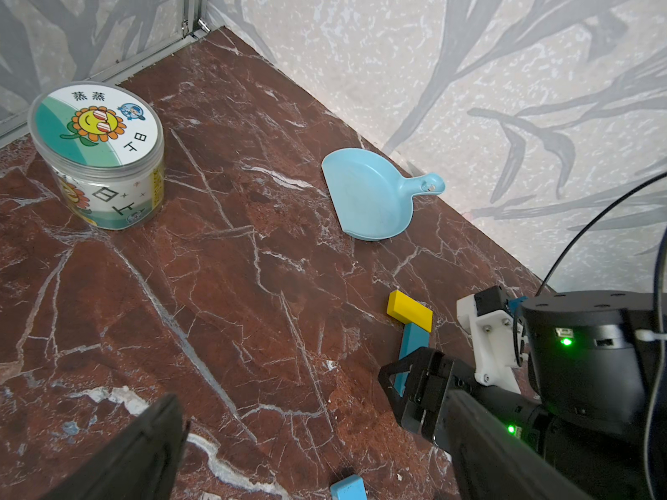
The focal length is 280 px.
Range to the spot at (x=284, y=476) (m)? 0.244 m.
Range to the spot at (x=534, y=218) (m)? 0.539 m.
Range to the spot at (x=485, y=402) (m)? 0.228 m.
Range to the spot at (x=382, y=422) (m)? 0.308 m.
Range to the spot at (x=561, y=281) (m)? 0.613 m.
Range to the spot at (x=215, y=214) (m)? 0.309 m.
